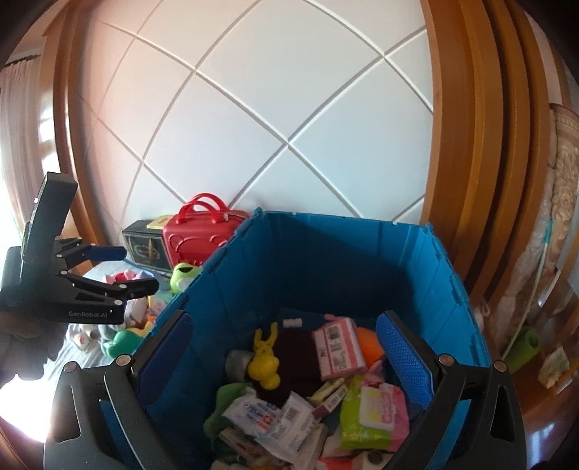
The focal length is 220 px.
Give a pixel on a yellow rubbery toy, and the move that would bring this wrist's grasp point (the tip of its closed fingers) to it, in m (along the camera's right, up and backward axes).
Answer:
(264,365), offset (-0.033, -0.143, -0.176)

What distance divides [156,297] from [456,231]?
0.860 m

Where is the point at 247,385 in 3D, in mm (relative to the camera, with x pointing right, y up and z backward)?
(-62, -223, -308)

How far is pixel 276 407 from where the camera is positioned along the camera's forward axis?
28.4cm

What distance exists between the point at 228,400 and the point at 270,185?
59.1cm

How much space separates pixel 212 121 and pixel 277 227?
0.412 meters

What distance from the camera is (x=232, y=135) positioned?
2.014ft

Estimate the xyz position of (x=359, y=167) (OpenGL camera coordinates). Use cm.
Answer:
(21.5, 23.3, -60.4)

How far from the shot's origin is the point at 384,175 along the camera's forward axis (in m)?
0.600

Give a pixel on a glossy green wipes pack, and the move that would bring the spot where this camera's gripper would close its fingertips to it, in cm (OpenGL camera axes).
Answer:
(373, 416), offset (12.5, -20.9, -10.9)

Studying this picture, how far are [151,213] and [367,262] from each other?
0.841 metres

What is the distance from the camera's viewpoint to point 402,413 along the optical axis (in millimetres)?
242

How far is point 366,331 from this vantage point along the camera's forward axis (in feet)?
1.507

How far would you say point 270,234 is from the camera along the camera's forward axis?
0.521 m

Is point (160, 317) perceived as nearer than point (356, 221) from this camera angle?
Yes

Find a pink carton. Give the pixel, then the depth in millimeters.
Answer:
(338, 349), 388 millimeters

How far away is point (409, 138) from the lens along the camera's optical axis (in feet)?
1.714

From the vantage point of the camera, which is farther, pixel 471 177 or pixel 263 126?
pixel 263 126

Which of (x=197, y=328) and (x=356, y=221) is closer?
(x=197, y=328)

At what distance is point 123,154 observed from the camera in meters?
0.689
